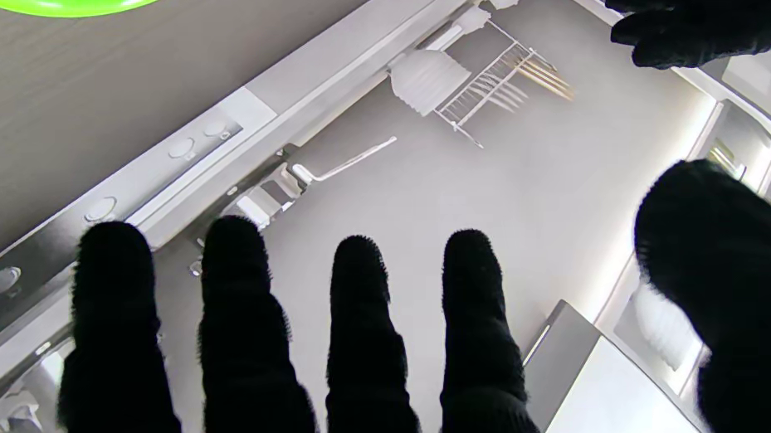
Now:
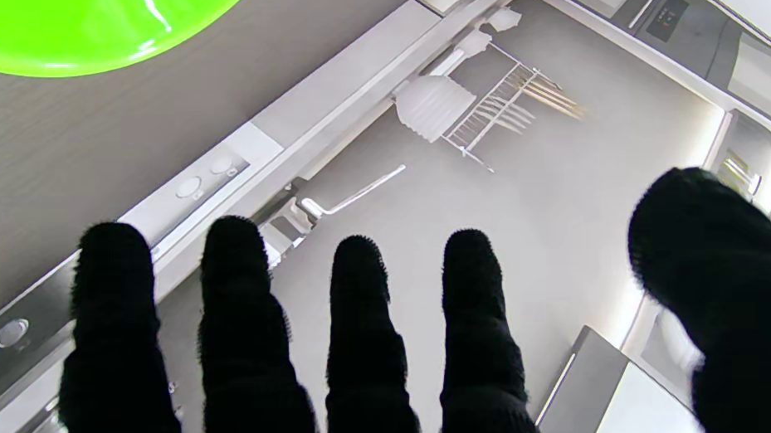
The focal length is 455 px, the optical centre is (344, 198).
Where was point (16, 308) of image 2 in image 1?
[8, 256]
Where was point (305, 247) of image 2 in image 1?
[295, 212]
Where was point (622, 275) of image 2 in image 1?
[600, 252]
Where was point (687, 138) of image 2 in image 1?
[676, 126]
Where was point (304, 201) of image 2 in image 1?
[294, 167]
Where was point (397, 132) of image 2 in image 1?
[390, 103]
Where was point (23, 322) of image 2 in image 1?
[15, 270]
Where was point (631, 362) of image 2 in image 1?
[603, 336]
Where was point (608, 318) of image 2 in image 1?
[584, 294]
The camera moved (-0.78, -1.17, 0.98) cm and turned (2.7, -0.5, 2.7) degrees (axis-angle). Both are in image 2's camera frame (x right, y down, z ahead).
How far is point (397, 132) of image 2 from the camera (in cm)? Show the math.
In image 1: (390, 103)
Lens distortion: small
With the camera's turn undone = (390, 103) rotated by (-2.7, 0.5, -2.7) degrees = (390, 123)
Shift in y = 123 − 132 = -9 px, too small to triangulate
Depth ≈ 56.3 cm
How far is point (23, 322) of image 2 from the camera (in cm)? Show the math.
In image 1: (15, 270)
Lens distortion: small
With the camera's turn undone = (15, 270) rotated by (-2.7, 0.5, -2.7) degrees = (22, 307)
Shift in y = 307 − 322 = -15 px
Pixels from centre = 307 − 198 = 109 px
Depth = (focal length × move down − pixels from centre × move ahead) / shift = (455 × (-1.17) − 109 × 0.98) / (-15) = (-532.35 − 106.82) / (-15) = -639.17 / (-15) = 42.6 cm
